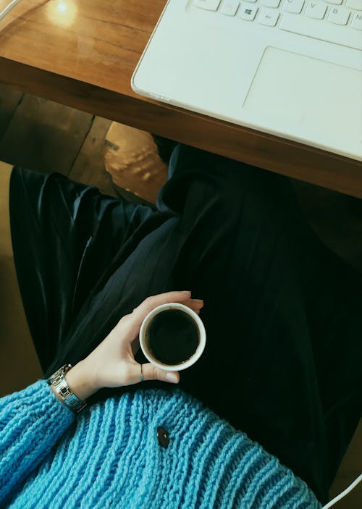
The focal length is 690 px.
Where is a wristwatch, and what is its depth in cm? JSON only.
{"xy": [66, 389], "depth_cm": 81.7}
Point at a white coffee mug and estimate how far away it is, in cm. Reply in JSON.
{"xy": [145, 340], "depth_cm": 76.4}
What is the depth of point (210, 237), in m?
0.895
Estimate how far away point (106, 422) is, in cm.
78.7
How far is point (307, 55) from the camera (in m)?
0.723
